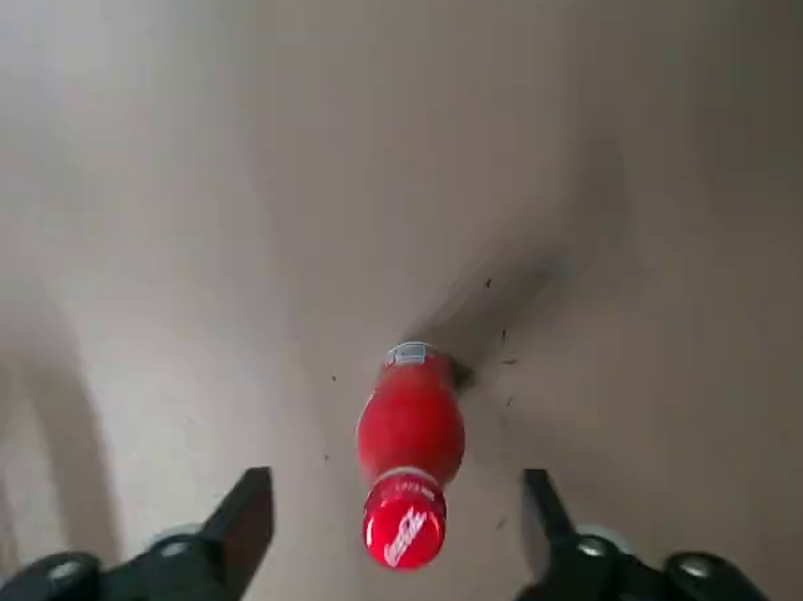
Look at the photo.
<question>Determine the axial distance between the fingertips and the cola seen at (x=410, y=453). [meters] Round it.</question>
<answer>Approx. 0.05 meters</answer>
